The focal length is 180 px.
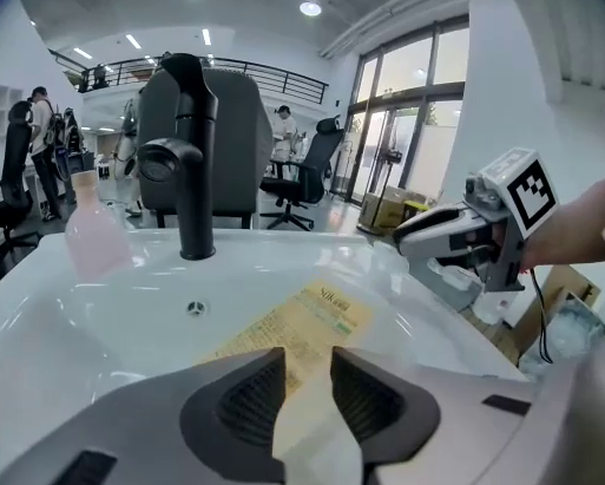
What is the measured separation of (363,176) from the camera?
162.99 inches

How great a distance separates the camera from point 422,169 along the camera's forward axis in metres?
2.777

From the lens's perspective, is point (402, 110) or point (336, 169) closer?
point (402, 110)

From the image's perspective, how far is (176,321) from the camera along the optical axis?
12.9 centimetres

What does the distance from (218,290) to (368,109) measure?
17.044 feet

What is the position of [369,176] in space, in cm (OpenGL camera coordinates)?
(151.4, 152.9, -384.8)

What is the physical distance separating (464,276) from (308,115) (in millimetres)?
5858

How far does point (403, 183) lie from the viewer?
311.7 centimetres

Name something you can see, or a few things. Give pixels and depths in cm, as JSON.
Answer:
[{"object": "drain", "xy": [197, 307], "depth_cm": 14.6}]

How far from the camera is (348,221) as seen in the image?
2.740 m

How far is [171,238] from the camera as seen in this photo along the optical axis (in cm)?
22.3

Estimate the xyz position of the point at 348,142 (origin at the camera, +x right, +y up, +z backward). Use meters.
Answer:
(1.234, 2.778, -4.552)

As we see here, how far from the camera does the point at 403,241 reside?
192 millimetres

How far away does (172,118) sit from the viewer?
37.7cm

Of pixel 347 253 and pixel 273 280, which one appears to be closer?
pixel 273 280

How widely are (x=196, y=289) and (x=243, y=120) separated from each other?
0.476 m

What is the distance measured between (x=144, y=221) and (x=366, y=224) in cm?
277.7

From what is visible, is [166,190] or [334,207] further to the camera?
[334,207]
